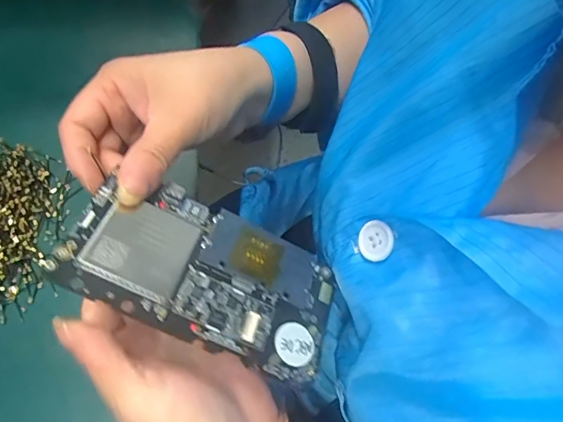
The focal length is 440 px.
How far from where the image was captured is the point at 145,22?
0.388 m

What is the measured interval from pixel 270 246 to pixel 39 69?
27.5 centimetres

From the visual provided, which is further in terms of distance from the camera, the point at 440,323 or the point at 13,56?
the point at 13,56

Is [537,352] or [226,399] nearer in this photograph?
[537,352]

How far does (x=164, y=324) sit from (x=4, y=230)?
181mm

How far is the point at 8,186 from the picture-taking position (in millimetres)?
309

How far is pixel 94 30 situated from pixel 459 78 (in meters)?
0.312

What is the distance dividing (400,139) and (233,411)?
152mm

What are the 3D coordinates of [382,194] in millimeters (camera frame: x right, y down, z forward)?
(51, -8, 219)

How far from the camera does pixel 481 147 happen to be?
19.1cm

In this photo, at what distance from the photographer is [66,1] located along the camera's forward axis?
37.1 centimetres

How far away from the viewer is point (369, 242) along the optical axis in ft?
0.702

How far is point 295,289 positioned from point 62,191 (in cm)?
20.1

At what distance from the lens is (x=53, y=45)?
358mm

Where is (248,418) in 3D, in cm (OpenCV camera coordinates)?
(-1.5, 9.6, 20.1)

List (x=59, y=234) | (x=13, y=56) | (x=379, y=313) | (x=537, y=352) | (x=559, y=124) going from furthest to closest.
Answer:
(x=13, y=56) → (x=59, y=234) → (x=379, y=313) → (x=559, y=124) → (x=537, y=352)

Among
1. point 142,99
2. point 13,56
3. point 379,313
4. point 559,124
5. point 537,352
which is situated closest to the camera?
point 537,352

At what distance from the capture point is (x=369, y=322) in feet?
0.655

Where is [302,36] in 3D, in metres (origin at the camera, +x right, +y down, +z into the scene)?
(0.013, -0.111, 0.277)

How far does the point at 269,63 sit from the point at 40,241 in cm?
19.9

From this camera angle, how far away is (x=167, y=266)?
0.197 m

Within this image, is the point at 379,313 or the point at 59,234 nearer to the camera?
the point at 379,313

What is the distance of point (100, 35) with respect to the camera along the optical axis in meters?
0.376
